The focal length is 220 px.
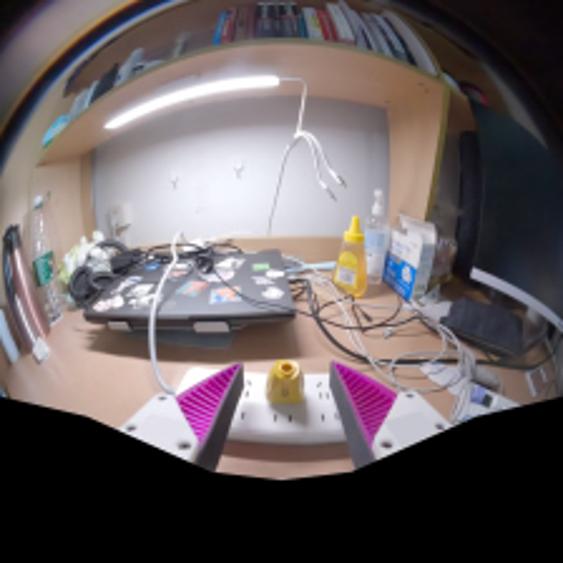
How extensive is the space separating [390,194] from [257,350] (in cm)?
49.0

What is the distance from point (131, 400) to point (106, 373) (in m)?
0.077

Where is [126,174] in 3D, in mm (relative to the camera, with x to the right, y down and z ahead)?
(-543, -372, 552)

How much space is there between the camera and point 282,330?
0.326 m

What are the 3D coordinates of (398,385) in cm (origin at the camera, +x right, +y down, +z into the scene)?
(13.6, 12.3, 20.9)

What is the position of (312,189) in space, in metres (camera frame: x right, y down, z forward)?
(0.095, -0.280, 0.632)

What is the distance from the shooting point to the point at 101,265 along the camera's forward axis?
42.3 cm

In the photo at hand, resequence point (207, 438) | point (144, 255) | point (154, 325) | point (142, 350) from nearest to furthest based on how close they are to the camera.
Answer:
point (207, 438)
point (154, 325)
point (142, 350)
point (144, 255)

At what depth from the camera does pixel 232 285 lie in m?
0.332

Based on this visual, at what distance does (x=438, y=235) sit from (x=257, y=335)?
16.89 inches

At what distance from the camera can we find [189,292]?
31.2cm

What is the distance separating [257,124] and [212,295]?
541 mm

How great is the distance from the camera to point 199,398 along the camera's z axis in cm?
10.2

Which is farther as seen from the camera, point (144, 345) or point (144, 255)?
point (144, 255)

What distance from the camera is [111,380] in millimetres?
204

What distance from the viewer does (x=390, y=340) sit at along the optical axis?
0.957 ft

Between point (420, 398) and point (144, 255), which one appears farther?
point (144, 255)

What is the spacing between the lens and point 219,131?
0.535 metres

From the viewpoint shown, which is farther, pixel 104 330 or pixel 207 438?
pixel 104 330

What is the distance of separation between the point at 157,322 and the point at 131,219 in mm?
592

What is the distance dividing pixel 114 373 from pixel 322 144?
2.435 ft

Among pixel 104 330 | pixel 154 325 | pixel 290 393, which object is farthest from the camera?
pixel 104 330

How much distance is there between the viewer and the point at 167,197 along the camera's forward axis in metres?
0.611
